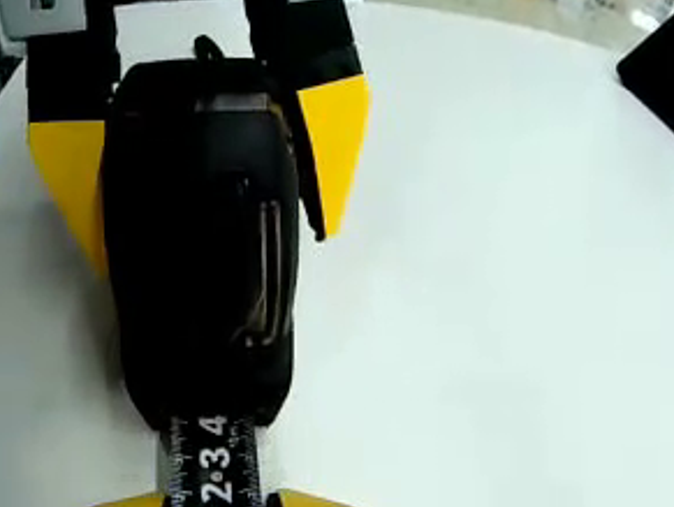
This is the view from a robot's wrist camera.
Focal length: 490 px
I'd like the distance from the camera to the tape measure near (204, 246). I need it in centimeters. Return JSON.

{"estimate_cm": 10}

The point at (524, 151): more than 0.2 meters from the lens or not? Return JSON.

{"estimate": true}

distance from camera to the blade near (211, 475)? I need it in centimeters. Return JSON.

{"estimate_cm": 11}

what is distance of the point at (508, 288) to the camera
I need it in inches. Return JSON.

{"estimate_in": 8}

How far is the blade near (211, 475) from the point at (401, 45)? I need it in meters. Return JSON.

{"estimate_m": 0.33}

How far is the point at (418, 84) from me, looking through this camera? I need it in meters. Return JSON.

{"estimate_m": 0.31}

